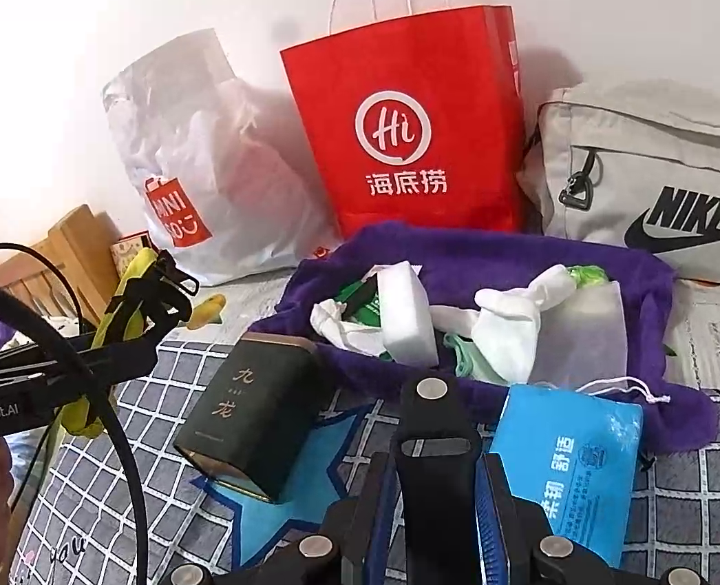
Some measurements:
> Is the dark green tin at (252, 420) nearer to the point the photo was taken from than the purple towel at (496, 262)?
Yes.
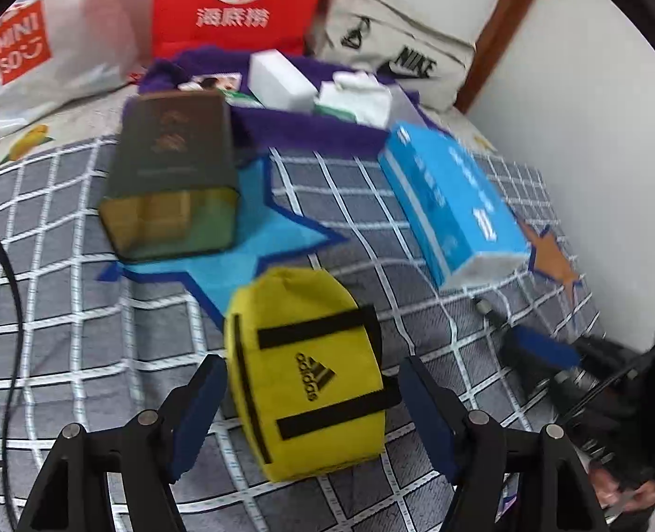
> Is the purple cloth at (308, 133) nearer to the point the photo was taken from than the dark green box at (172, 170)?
No.
